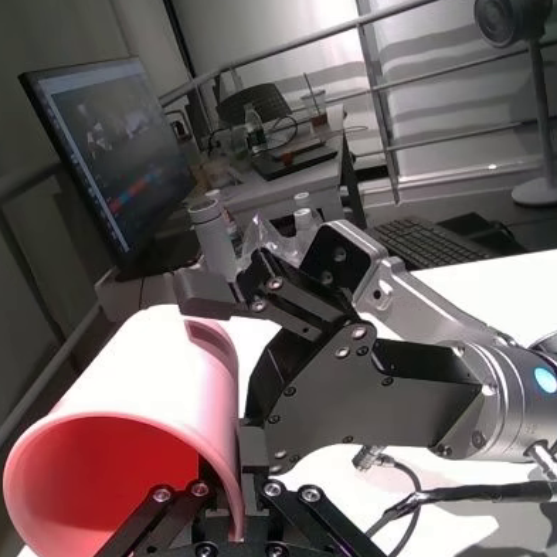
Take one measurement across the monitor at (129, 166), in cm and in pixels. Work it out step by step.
Real span ≈ 36.6 cm
Edges: (78, 67), (160, 224)
Span in pixels = sqrt((160 - 78)^2 + (224 - 67)^2) = 177 px
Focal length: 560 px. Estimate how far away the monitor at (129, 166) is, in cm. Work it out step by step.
Distance = focal length * real span / span in pixels = 560 * 36.6 / 177 = 115.8 cm
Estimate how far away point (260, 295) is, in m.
0.197
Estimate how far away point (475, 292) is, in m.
0.603
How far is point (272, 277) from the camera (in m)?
0.195
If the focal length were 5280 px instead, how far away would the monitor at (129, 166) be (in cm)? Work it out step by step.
Distance = focal length * real span / span in pixels = 5280 * 36.6 / 177 = 1091.8 cm
